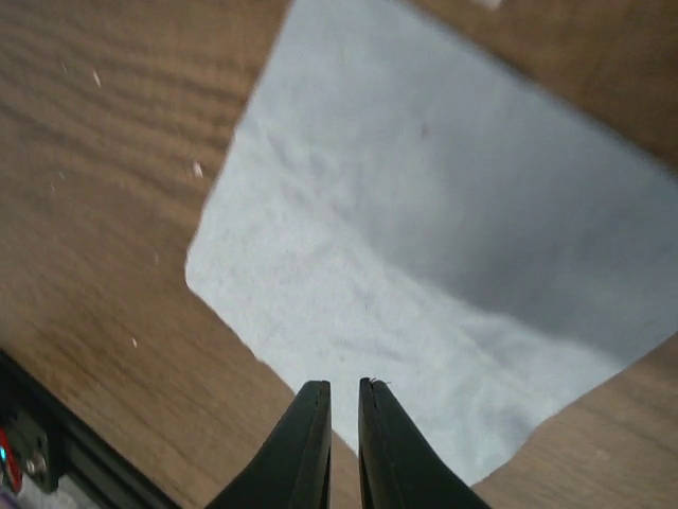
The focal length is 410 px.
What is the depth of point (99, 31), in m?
0.173
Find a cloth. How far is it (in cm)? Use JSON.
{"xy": [420, 225], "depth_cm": 12.5}
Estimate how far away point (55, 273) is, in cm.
24.0
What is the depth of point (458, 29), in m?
0.107
